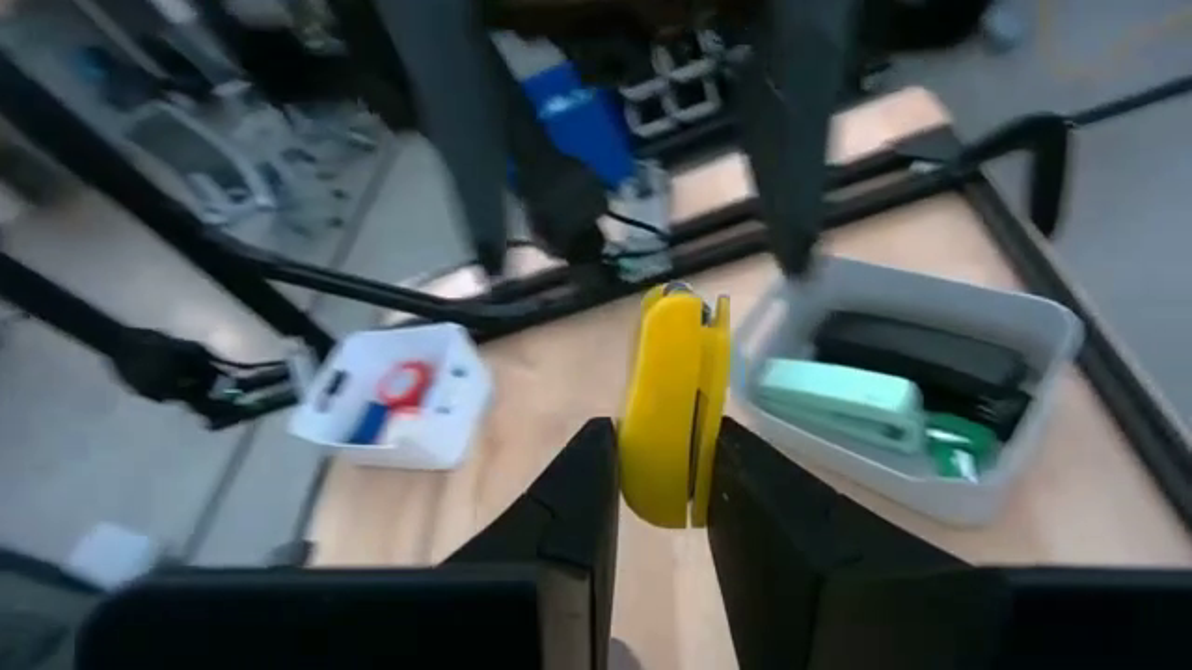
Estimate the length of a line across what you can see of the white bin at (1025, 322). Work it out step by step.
True size ≈ 19.9 cm
Opposite edges: (750, 312), (1042, 429)
Size in pixels = sqrt((1042 - 750)^2 + (429 - 312)^2) = 315 px
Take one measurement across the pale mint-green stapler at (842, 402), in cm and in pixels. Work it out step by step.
True size ≈ 11.5 cm
Opposite edges: (759, 387), (922, 418)
Size in pixels = sqrt((922 - 759)^2 + (418 - 387)^2) = 166 px
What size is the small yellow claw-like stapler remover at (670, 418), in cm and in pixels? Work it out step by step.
True size ≈ 3.6 cm
Opposite edges: (653, 523), (691, 291)
Size in pixels = sqrt((691 - 653)^2 + (523 - 291)^2) = 235 px
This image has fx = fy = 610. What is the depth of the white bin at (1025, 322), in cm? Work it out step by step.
Distance = focal length * true size / size in pixels = 610 * 19.9 / 315 = 38.5 cm
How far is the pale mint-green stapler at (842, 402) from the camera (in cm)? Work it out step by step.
Distance = focal length * true size / size in pixels = 610 * 11.5 / 166 = 42.3 cm
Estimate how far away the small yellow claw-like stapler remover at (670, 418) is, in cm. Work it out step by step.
Distance = focal length * true size / size in pixels = 610 * 3.6 / 235 = 9.3 cm
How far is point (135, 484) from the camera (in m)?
2.52
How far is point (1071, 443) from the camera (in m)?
0.39
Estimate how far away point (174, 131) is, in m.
3.12
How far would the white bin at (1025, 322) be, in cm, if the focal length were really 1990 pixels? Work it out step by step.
Distance = focal length * true size / size in pixels = 1990 * 19.9 / 315 = 125.7 cm
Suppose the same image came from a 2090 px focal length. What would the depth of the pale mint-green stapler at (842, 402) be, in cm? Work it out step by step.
Distance = focal length * true size / size in pixels = 2090 * 11.5 / 166 = 144.8 cm
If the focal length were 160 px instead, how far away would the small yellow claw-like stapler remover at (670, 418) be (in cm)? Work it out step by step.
Distance = focal length * true size / size in pixels = 160 * 3.6 / 235 = 2.5 cm
